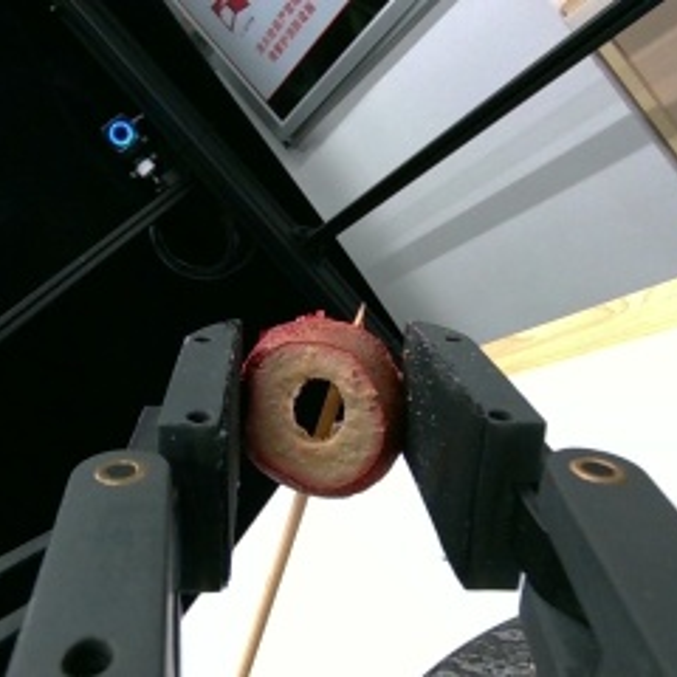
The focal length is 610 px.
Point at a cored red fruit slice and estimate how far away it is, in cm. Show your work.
Position in the image: (314, 348)
Endpoints: (322, 317), (322, 495)
Apparent span = 495 - 317 = 178 px
True span: about 3.1 cm
Distance = focal length * true span / apparent span = 610 * 3.1 / 178 = 10.6 cm
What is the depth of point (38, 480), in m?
1.287
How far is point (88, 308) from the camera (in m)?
1.426
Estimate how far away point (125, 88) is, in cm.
152.7
